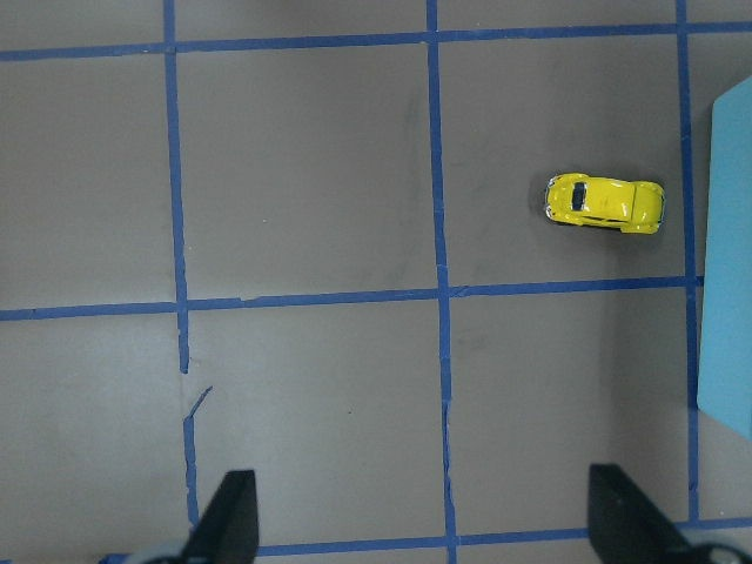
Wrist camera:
- What is the up/down distance the TCP must travel in the tool frame to align with the car?
A) 90mm down
B) 90mm up
- B
- how far forward must the claw go to be level with the car
A) 331mm
B) 498mm
C) 146mm
D) 220mm
- A
- To grab the car, do I steer left or right?
A) right
B) left
- A
